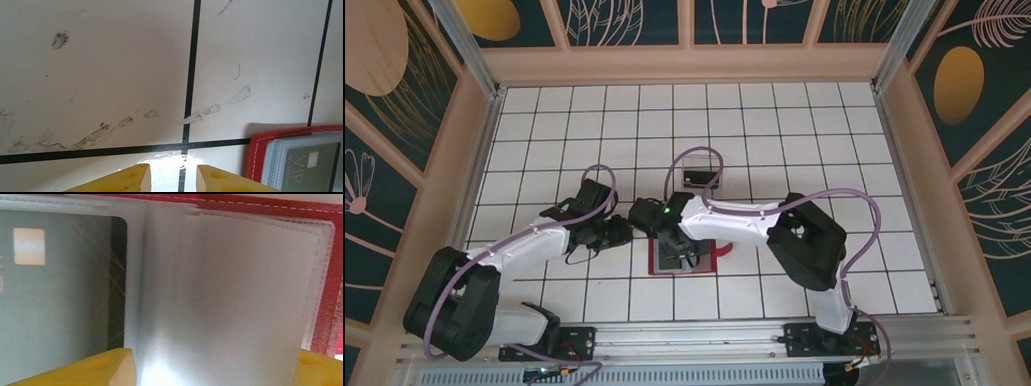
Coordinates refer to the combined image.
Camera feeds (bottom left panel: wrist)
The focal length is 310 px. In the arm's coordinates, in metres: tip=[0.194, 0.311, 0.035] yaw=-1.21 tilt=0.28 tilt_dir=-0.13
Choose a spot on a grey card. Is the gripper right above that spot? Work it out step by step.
Grey card: at (30, 287)
Going straight down, the gripper lands at: (196, 341)
Error right in the picture ≈ -0.052 m
Error up in the picture ≈ 0.023 m
Picture right, in the arm's axes = (cos(yaw), sin(yaw)) = (cos(-1.21), sin(-1.21)) = (0.353, -0.936)
Picture up, in the arm's axes = (-sin(yaw), cos(yaw)) = (0.936, 0.353)
Move = error right × picture right + error up × picture up = -0.052 × (0.353, -0.936) + 0.023 × (0.936, 0.353) = (0.003, 0.057) m
Goal = tip + move = (0.194, 0.311) + (0.003, 0.057) = (0.197, 0.368) m
Length of the move = √(0.003² + 0.057²) = 0.057 m
Lined up (within 0.02 m)? 0.057 ≥ 0.02, so no
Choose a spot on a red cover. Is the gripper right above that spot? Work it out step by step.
Red cover: at (275, 204)
Going straight down, the gripper lands at: (196, 341)
Error right in the picture ≈ 0.027 m
Error up in the picture ≈ 0.045 m
Picture right, in the arm's axes = (cos(yaw), sin(yaw)) = (cos(-1.21), sin(-1.21)) = (0.353, -0.936)
Picture up, in the arm's axes = (-sin(yaw), cos(yaw)) = (0.936, 0.353)
Move = error right × picture right + error up × picture up = 0.027 × (0.353, -0.936) + 0.045 × (0.936, 0.353) = (0.052, -0.009) m
Goal = tip + move = (0.194, 0.311) + (0.052, -0.009) = (0.246, 0.302) m
Length of the move = √(0.052² + (-0.009)²) = 0.053 m
Lined up (within 0.02 m)? 0.053 ≥ 0.02, so no
